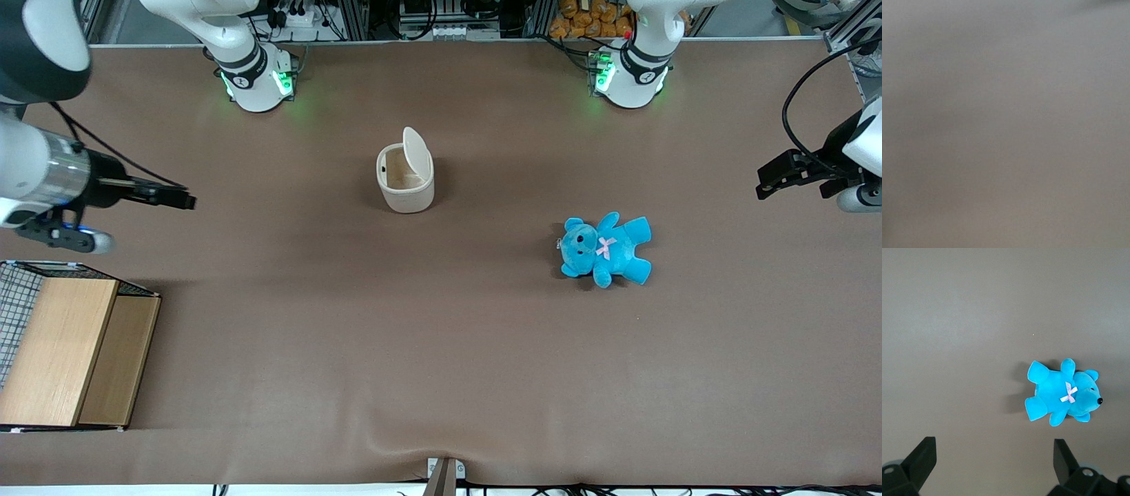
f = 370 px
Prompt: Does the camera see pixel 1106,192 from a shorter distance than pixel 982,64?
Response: No.

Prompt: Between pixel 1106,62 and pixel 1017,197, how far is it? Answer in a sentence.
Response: Measured in 3D, the distance from pixel 1017,197 to pixel 1106,62 is 249 mm.

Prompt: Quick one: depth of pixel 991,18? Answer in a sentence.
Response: The camera is separated from pixel 991,18 by 491 mm.

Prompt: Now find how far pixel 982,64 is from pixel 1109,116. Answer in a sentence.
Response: The estimated distance from pixel 982,64 to pixel 1109,116 is 202 mm.

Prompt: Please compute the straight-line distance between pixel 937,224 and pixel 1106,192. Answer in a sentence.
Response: Pixel 937,224 and pixel 1106,192 sit about 283 mm from each other.

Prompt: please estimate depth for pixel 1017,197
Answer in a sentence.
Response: Pixel 1017,197 has a depth from the camera of 604 mm.

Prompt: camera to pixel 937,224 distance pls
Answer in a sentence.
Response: Pixel 937,224 lies at roughly 616 mm from the camera.

